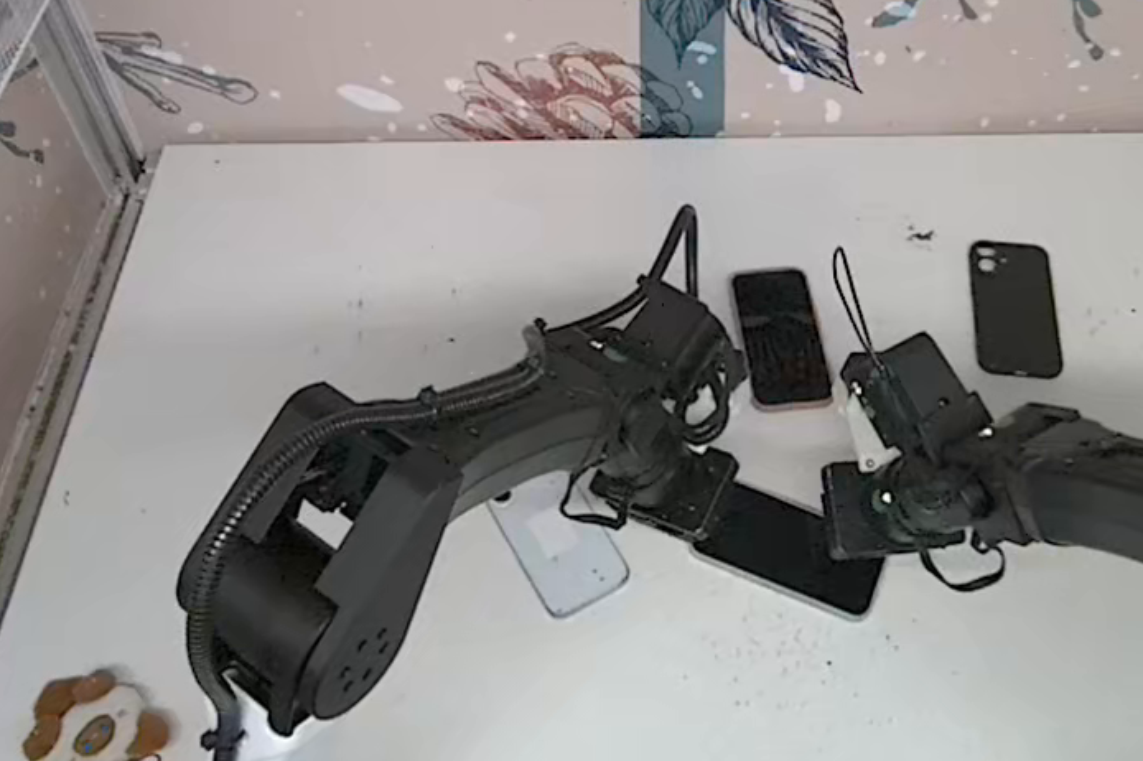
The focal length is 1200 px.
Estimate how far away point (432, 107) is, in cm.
123.8
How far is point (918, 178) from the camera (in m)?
1.211
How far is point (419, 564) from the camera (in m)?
0.546
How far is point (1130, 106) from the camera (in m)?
1.232
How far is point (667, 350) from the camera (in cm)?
80.3
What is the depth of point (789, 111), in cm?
125.0
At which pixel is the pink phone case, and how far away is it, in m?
(788, 353), 1.085 m
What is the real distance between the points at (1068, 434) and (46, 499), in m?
0.802
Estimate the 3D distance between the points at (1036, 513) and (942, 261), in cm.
51.4
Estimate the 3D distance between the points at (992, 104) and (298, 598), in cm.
93.0
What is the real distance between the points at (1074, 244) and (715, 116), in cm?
37.8
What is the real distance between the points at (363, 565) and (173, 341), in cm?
64.0
